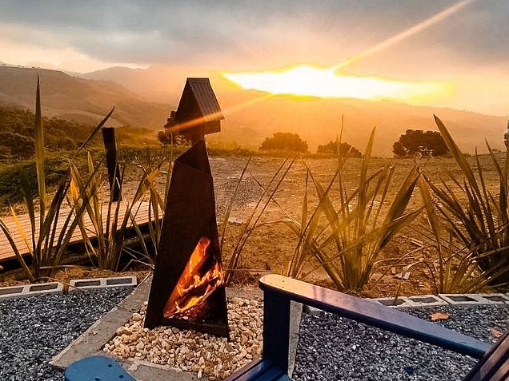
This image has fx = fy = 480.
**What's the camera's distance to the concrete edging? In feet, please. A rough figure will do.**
The camera is 6 feet from the concrete edging.

